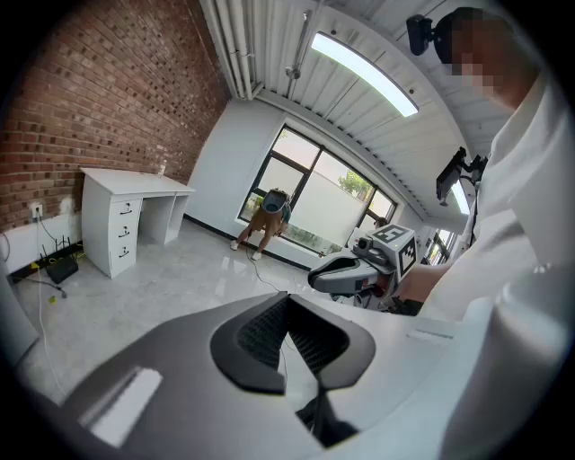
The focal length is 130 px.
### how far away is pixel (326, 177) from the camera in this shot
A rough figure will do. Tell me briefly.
Approximately 3.0 m.

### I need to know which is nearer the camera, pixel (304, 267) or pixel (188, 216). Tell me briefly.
Closer: pixel (188, 216)

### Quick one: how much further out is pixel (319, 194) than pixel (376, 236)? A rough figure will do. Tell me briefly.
My estimate is 2.8 m.

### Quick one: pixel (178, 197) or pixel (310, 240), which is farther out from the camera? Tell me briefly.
Farther: pixel (310, 240)

